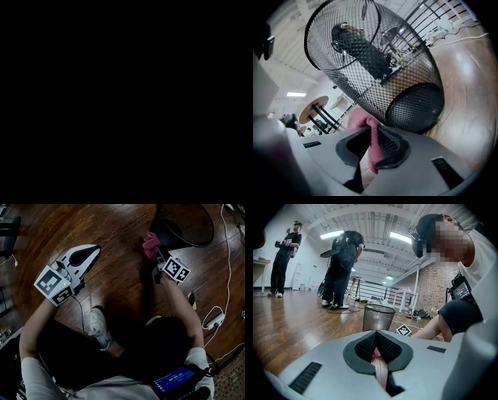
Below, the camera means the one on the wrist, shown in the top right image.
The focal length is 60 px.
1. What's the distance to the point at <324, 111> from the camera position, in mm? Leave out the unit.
1291
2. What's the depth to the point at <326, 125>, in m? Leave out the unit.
2.94
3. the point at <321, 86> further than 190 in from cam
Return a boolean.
False
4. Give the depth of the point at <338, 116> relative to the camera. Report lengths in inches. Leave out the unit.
130
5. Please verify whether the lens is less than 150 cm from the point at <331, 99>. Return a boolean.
False
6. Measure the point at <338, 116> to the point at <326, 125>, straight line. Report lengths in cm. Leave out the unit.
109
